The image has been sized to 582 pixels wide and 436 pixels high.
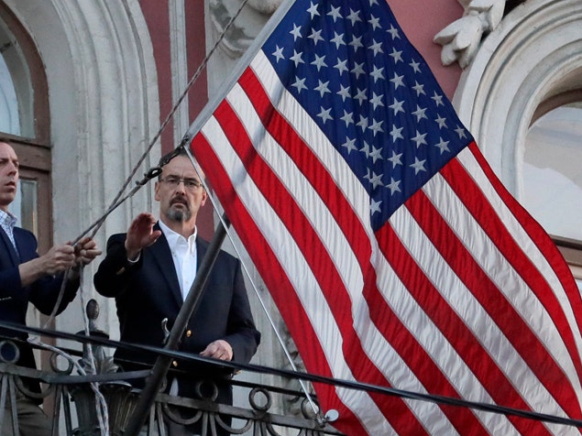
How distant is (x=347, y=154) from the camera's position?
53.9 feet

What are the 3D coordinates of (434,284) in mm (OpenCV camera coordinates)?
(500, 231, 16532)

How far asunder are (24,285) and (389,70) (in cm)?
151

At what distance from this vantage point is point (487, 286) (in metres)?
16.7

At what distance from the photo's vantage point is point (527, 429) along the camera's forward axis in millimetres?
16785

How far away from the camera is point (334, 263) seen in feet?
52.8

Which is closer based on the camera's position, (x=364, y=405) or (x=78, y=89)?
(x=364, y=405)

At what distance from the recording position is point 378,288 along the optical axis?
53.6 feet

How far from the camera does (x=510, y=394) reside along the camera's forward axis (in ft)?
54.8

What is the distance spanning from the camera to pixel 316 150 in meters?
16.3

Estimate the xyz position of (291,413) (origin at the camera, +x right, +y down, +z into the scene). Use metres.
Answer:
(0.00, 0.77, 18.79)

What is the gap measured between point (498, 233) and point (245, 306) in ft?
3.97

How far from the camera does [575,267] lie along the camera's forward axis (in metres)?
22.4

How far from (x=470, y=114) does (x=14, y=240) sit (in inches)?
174

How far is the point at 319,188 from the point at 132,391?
0.97 meters

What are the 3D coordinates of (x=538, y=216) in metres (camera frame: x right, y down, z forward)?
(1.17, -0.01, 22.41)

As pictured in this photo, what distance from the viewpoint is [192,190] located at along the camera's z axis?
17.5 metres

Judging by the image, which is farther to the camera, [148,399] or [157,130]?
[157,130]

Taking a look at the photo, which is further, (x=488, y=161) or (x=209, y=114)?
(x=488, y=161)

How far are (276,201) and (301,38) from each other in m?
0.65

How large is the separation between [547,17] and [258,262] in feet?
21.0
